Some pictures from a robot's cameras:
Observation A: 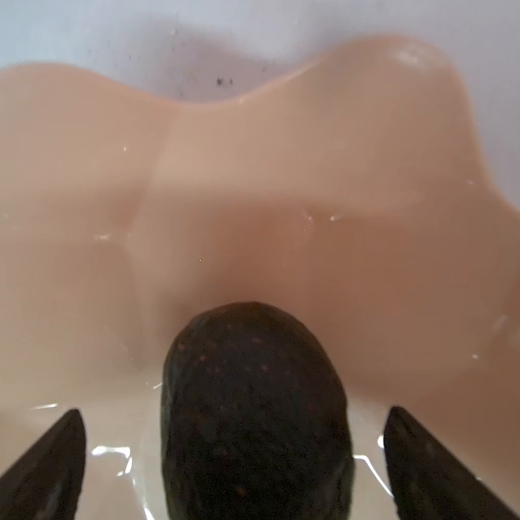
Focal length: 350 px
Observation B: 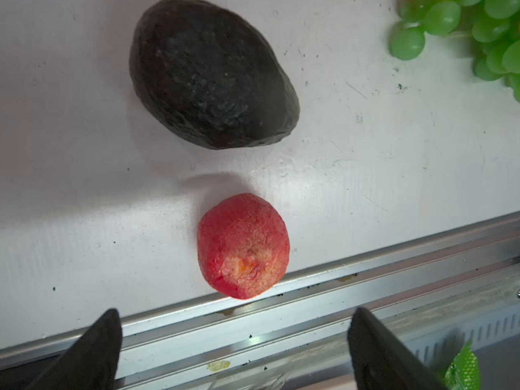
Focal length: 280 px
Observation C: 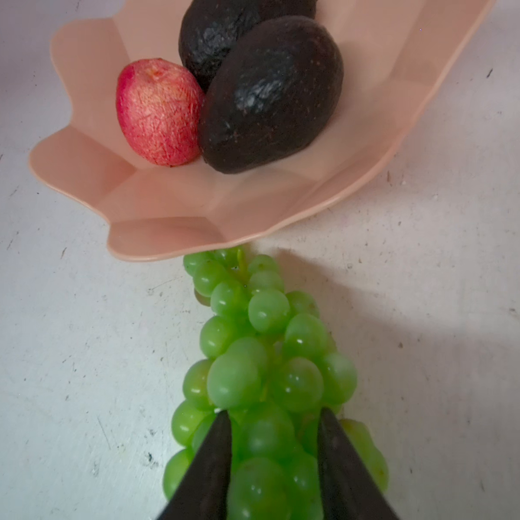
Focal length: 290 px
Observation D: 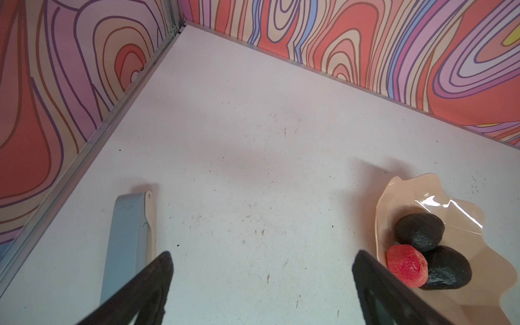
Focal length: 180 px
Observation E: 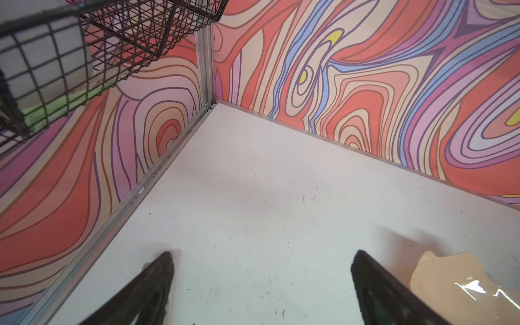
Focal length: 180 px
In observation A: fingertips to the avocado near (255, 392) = Right by 0.7 cm, up by 1.4 cm and back by 0.2 cm.
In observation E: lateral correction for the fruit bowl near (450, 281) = Right.
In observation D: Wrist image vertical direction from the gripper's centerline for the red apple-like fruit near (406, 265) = Down.
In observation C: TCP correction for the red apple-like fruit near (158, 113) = Left by 6.2 cm and up by 8.2 cm.
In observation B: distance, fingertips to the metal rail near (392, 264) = 20.1 cm.
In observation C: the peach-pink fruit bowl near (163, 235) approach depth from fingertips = 7.0 cm.
